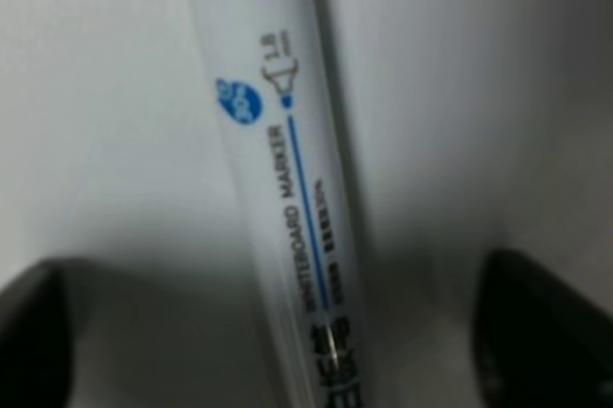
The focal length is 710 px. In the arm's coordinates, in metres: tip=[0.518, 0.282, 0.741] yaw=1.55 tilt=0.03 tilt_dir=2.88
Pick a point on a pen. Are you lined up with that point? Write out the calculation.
Pen: pixel (291, 170)
Going straight down, the gripper lands at: (264, 310)
Gap right in the picture ≈ 0.002 m
Gap up in the picture ≈ 0.035 m
Picture right, in the arm's axes = (cos(yaw), sin(yaw)) = (cos(1.55), sin(1.55)) = (0.021, 1.000)
Picture up, in the arm's axes = (-sin(yaw), cos(yaw)) = (-1.000, 0.021)
Move = gap right · picture right + gap up · picture up = 0.002 · (0.021, 1.000) + 0.035 · (-1.000, 0.021) = (-0.035, 0.003) m
New position = tip + move = (0.518, 0.282) + (-0.035, 0.003) = (0.483, 0.285) m
Length of the move = √((-0.035)² + 0.003²) = 0.035 m
Lined up (within 0.02 m)? 0.035 ≥ 0.02, so no
